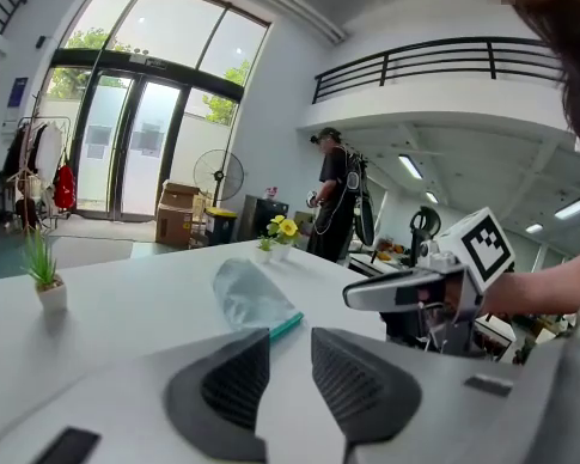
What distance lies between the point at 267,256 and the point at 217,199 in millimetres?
2708

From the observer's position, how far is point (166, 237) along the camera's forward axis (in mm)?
2182

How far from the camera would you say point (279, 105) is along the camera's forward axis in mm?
3039

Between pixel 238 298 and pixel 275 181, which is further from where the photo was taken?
pixel 275 181

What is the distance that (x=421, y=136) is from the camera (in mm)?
2440

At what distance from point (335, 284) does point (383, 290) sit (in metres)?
0.41

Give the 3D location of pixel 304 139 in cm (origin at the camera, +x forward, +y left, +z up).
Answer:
(352.4, -29.7, 193.0)

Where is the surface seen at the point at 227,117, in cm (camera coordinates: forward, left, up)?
(291.3, 112.7, 210.3)

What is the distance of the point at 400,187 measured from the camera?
18.098 ft

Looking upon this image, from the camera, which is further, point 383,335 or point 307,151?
point 307,151

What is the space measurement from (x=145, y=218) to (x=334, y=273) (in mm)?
3323

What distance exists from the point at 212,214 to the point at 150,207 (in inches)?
52.41

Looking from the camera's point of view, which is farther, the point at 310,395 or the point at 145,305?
the point at 145,305

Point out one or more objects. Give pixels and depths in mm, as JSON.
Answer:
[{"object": "pouch", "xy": [246, 293], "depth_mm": 320}]

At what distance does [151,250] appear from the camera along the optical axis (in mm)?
1875

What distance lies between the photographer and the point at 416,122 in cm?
212.6

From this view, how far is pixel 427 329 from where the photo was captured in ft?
0.54

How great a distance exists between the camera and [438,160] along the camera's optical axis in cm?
294.3
